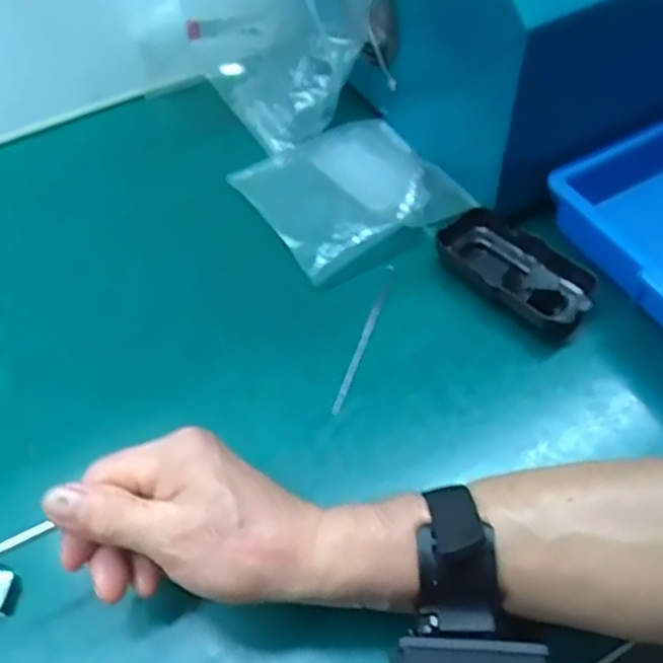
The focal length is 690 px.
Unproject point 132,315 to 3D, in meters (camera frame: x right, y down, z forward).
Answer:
(-0.144, -0.011, 0.494)

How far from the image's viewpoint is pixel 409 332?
45.8 cm

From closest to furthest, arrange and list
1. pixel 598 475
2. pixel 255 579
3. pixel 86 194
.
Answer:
pixel 255 579 < pixel 598 475 < pixel 86 194

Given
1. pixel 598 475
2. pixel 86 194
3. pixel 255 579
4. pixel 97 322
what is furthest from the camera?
pixel 86 194

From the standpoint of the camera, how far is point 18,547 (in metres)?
0.385

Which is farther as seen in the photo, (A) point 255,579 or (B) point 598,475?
(B) point 598,475

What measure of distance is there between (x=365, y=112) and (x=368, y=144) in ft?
0.190

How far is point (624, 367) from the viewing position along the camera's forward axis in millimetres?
452

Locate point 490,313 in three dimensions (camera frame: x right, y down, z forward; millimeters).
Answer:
(109, -12, 470)

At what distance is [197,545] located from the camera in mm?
305

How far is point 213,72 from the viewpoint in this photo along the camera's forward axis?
2.017ft

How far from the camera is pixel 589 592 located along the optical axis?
301 millimetres

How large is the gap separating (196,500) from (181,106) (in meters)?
0.401

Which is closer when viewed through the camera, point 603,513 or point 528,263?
point 603,513

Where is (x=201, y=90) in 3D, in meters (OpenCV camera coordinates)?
(-0.115, -0.213, 0.606)

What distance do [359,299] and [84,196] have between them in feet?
0.839

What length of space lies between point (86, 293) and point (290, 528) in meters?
0.277

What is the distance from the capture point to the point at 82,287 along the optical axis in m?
0.507

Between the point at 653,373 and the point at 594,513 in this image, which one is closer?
the point at 594,513

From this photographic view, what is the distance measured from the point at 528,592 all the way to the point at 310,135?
388 millimetres

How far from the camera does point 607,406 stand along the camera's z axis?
1.404 ft

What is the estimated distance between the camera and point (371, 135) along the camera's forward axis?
0.551m

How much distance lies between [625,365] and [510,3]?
237mm
